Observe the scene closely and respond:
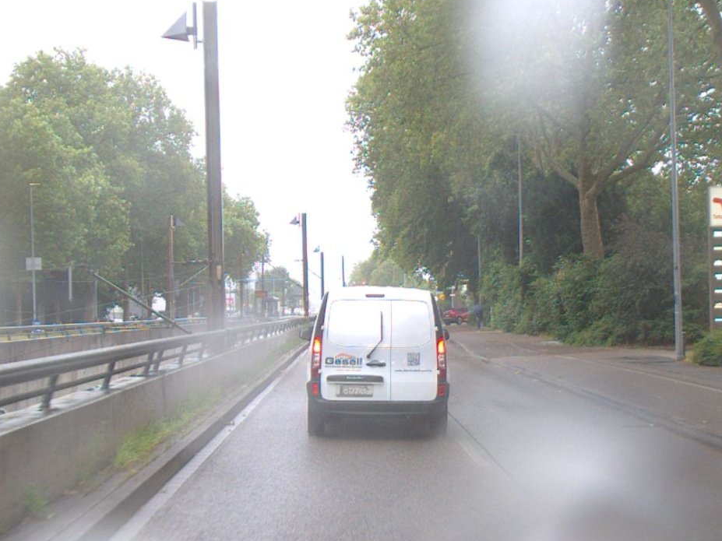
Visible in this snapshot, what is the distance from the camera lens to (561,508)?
981cm

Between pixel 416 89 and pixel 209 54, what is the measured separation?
78.4 feet

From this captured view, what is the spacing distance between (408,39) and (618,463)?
3509cm

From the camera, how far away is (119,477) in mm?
10574

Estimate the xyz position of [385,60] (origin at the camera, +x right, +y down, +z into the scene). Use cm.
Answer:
(87, -715, 4500)

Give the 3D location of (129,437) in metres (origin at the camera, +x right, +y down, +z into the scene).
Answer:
(-2.13, 1.47, 11.61)

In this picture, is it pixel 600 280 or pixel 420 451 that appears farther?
pixel 600 280

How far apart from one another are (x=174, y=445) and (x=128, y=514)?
12.4 feet

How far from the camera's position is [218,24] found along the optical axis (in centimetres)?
2315

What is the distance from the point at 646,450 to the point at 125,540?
295 inches

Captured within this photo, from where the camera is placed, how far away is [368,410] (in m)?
14.5

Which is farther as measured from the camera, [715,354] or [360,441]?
[715,354]

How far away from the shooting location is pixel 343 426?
14.7m

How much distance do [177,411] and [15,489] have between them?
24.4 feet

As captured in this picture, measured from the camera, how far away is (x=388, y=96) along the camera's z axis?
152 ft

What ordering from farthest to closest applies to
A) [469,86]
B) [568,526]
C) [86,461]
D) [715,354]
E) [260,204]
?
1. [469,86]
2. [715,354]
3. [260,204]
4. [86,461]
5. [568,526]

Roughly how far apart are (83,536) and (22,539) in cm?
37

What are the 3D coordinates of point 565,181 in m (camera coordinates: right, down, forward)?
(8.96, -3.70, 55.07)

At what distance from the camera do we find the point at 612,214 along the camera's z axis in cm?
5311

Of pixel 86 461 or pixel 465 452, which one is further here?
pixel 465 452

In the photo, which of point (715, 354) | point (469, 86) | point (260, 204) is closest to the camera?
point (260, 204)

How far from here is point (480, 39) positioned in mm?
45258

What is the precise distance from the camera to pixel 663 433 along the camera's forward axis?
1608 cm
